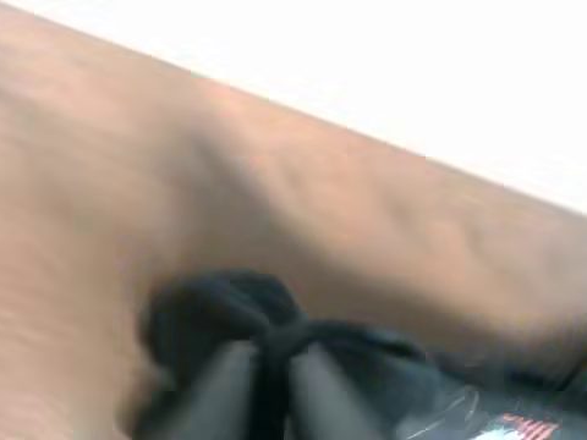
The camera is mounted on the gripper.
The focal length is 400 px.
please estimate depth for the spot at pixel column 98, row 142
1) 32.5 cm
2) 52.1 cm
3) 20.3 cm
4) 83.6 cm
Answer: 1)
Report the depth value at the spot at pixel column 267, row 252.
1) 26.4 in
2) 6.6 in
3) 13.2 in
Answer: 3)
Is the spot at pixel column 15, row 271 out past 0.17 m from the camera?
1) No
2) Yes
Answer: 2)
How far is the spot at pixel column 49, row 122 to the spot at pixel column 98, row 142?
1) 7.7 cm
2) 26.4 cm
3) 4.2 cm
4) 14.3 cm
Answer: 3)
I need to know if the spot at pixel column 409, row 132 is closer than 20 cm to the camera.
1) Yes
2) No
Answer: 2)
